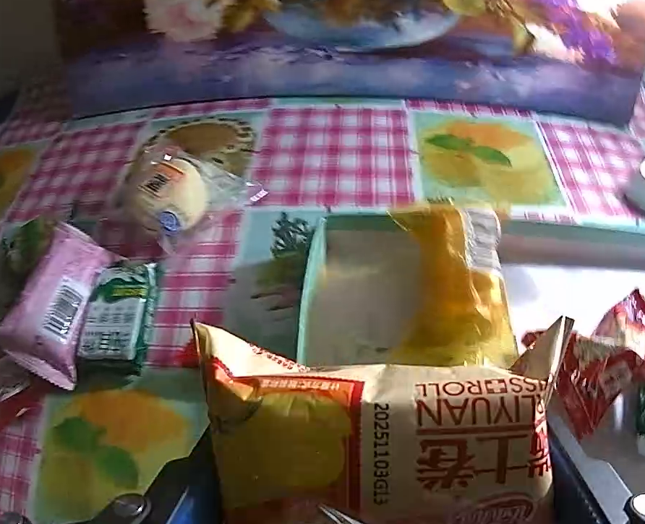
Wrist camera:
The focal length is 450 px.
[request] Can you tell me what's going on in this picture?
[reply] A gripper's camera looks over a checked tablecloth with wrapped snacks and a green-rimmed tray, while a cream and red snack packet sits up close between the gripper's jaws.
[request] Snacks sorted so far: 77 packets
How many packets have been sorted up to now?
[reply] 77 packets
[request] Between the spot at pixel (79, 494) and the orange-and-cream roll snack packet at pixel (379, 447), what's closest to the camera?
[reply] the orange-and-cream roll snack packet at pixel (379, 447)
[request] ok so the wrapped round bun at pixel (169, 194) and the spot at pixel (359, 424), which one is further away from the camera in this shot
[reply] the wrapped round bun at pixel (169, 194)
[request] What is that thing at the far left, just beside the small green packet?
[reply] It's a pink snack packet with a barcode on it.
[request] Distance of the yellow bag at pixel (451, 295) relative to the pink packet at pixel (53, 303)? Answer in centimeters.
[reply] roughly 22.9 cm
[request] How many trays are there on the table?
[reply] There is one tray.
